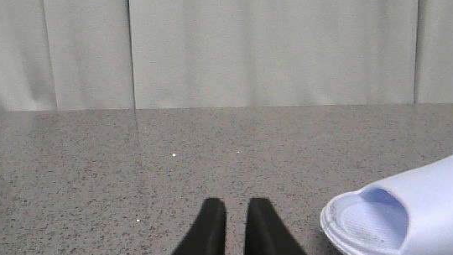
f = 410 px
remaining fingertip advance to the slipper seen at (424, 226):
4.3 in
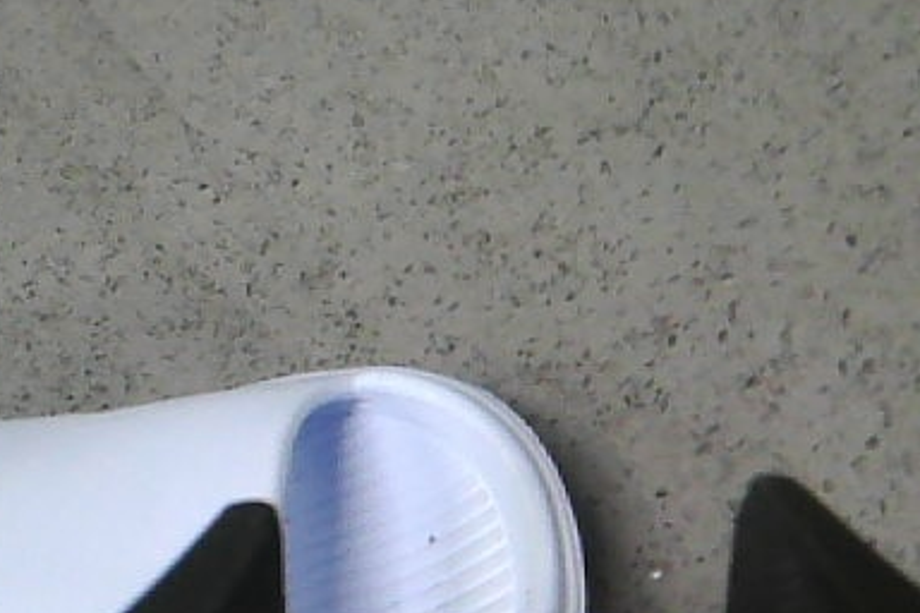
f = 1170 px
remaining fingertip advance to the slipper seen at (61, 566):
3.0 in
